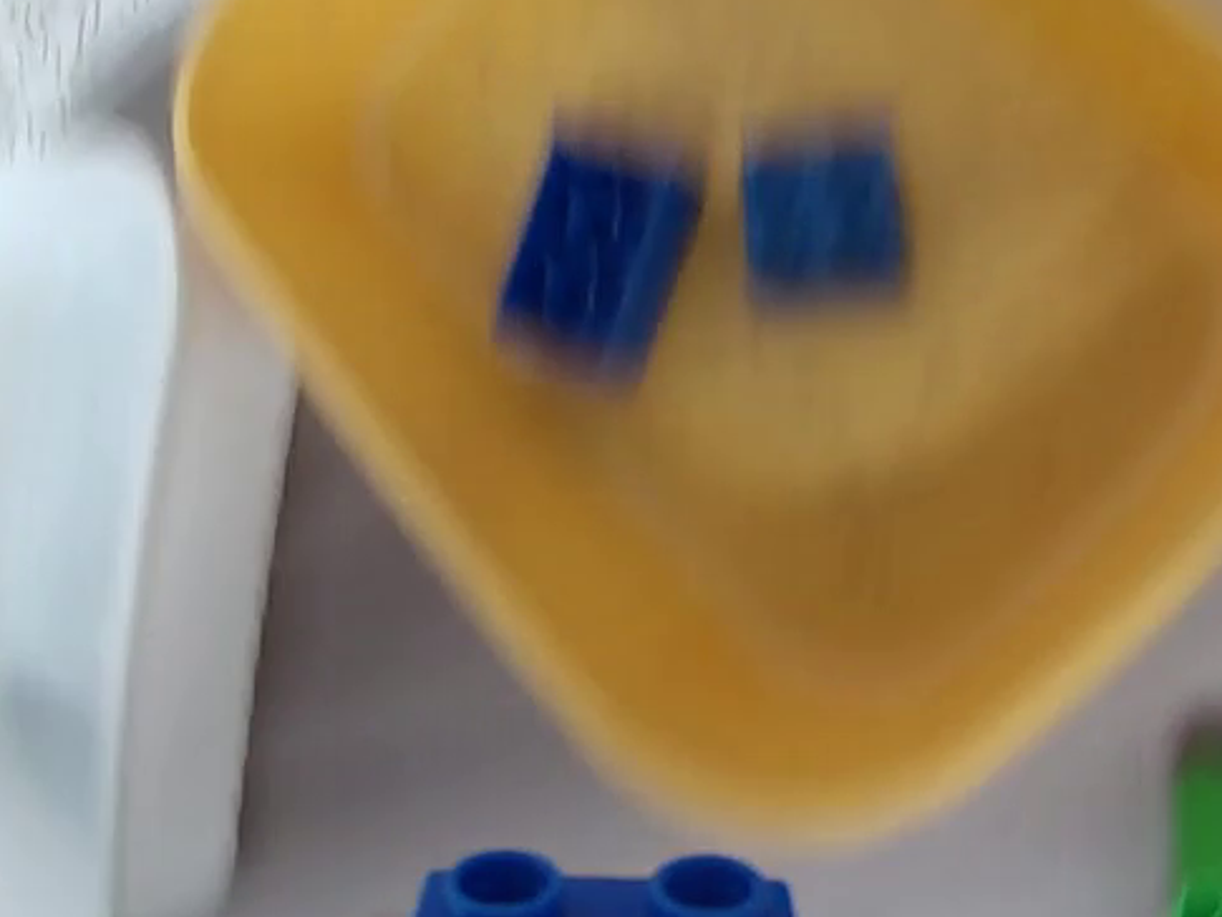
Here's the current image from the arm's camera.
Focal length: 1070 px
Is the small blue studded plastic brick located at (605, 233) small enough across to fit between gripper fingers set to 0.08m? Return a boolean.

True

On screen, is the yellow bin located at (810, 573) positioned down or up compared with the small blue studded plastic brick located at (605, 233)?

Down

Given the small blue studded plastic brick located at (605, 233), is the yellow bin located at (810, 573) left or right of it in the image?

Right

